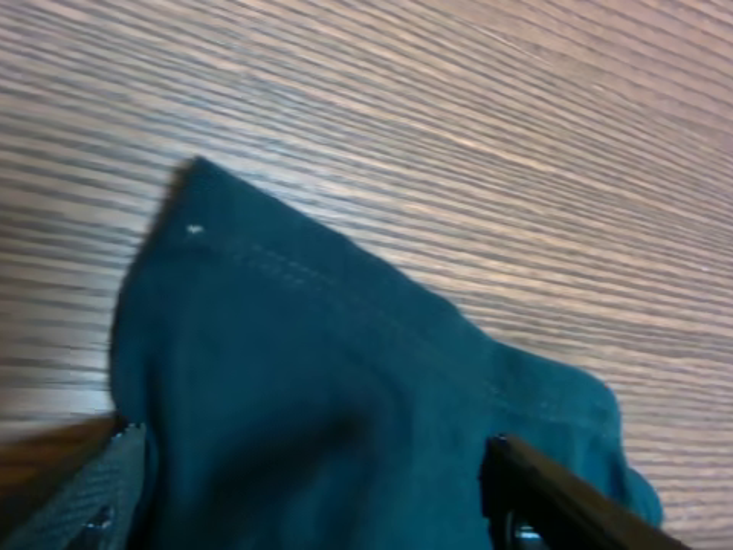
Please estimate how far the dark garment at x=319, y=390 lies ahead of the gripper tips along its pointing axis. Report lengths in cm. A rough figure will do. 2
